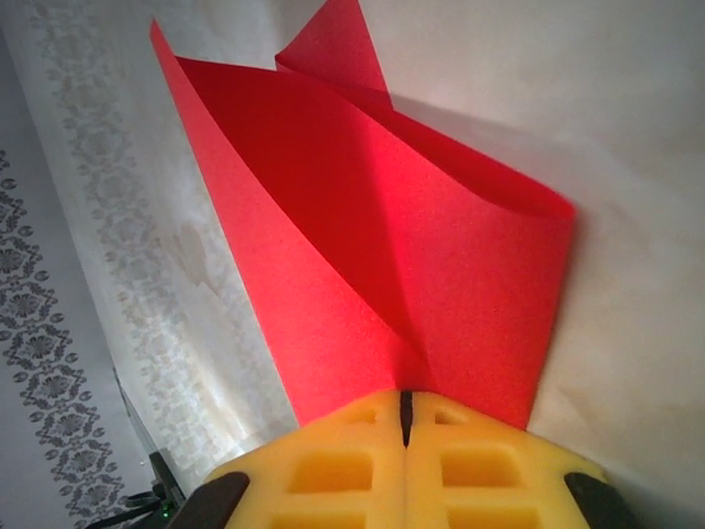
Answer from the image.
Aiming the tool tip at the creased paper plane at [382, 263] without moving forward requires 0 cm to the left and 3 cm up.
